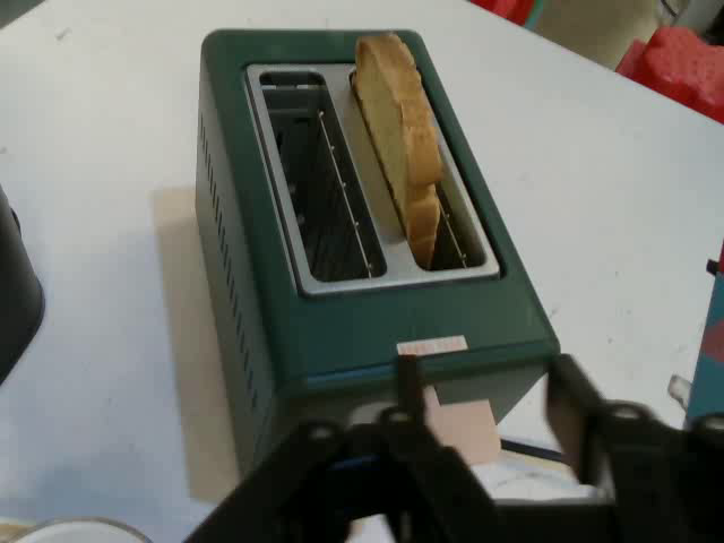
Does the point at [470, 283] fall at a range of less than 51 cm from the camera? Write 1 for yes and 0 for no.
1
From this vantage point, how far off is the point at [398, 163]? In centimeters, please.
29.6 cm
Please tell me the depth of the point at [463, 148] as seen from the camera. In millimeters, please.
347 mm
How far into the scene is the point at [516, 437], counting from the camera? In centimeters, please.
43.8 cm
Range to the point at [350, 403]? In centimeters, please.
27.3 cm
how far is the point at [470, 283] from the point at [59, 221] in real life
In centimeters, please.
29.9 cm
